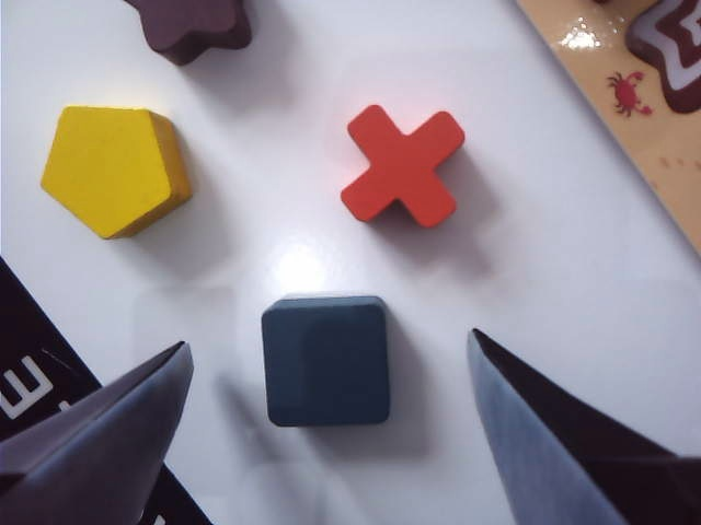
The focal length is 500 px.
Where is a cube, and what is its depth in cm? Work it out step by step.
Location: (325, 359)
Opposite edges: (323, 296), (328, 425)
Apparent span = √((328 − 323)² + (425 − 296)²) = 129 px
Real span ≈ 3.4 cm
Distance from the camera = focal length × real span ÷ apparent span = 500 × 3.4 ÷ 129 = 13.2 cm
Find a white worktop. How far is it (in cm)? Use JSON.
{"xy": [570, 275], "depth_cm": 13.6}
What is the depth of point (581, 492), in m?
0.065
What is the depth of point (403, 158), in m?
0.123
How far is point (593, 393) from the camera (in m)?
0.140
